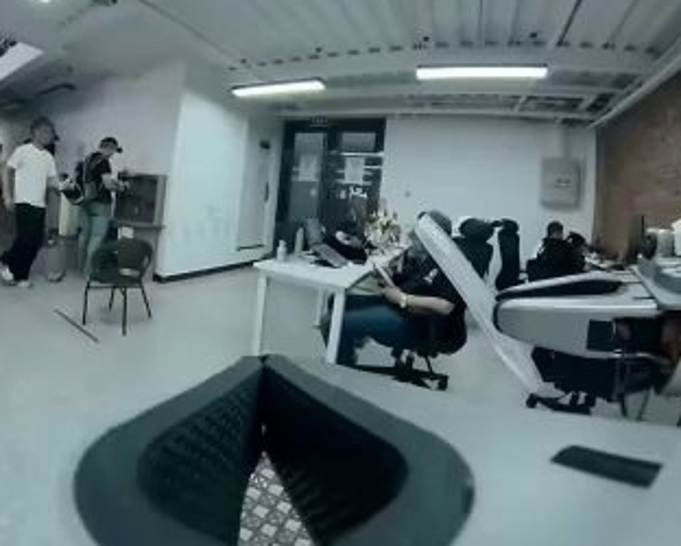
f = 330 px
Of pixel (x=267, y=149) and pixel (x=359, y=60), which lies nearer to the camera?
pixel (x=359, y=60)

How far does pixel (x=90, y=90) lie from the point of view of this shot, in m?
3.57

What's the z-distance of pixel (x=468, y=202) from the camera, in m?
4.58

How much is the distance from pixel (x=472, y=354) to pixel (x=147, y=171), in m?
3.98

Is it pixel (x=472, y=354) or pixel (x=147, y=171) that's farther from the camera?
pixel (x=147, y=171)

